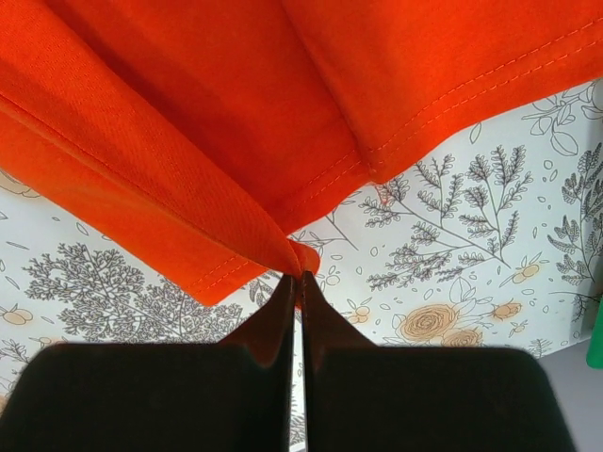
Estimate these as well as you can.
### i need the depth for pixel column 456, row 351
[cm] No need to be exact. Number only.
3

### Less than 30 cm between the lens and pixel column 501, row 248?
Yes.

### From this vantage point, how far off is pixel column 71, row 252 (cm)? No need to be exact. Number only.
18

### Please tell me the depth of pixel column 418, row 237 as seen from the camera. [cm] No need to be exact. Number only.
20

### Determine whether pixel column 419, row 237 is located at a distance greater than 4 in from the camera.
Yes.

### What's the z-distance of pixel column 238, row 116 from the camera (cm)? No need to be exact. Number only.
14

